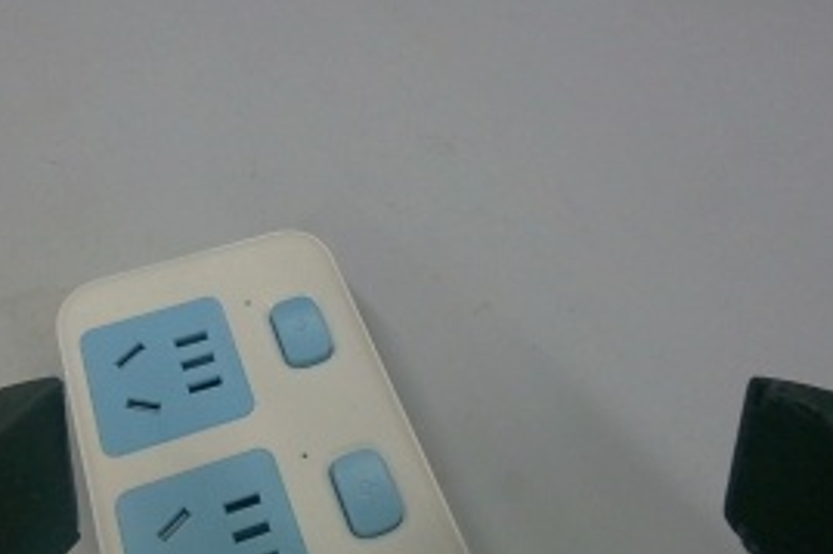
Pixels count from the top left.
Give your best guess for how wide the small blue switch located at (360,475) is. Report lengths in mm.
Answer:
The small blue switch located at (360,475): about 12 mm.
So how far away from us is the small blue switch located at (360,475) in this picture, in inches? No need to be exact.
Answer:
The camera is 6 in from the small blue switch located at (360,475).
